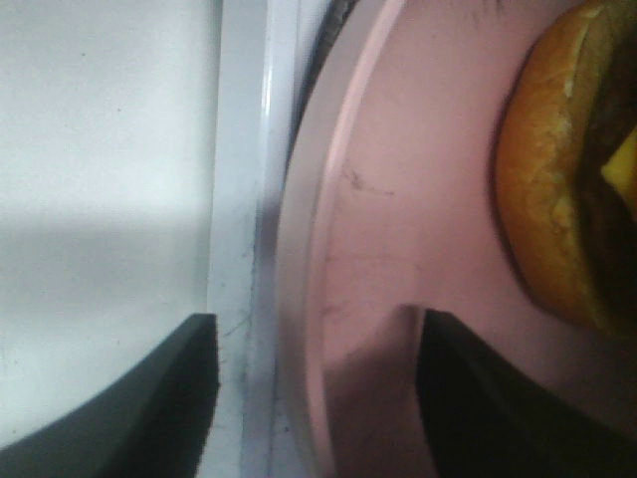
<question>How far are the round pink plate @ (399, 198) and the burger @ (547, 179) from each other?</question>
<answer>Going straight from the round pink plate @ (399, 198) to the burger @ (547, 179) covers 42 mm.</answer>
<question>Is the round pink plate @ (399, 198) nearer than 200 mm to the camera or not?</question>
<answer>Yes.</answer>
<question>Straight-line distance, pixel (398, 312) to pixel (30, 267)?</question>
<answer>The segment joining pixel (398, 312) and pixel (30, 267) has a length of 100 mm.</answer>
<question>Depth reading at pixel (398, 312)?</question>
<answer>The distance from the camera to pixel (398, 312) is 134 mm.</answer>
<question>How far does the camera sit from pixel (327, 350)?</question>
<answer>In this image, the depth of pixel (327, 350) is roughly 118 mm.</answer>
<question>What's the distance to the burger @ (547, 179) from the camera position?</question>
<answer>Judging by eye, the burger @ (547, 179) is 138 mm from the camera.</answer>
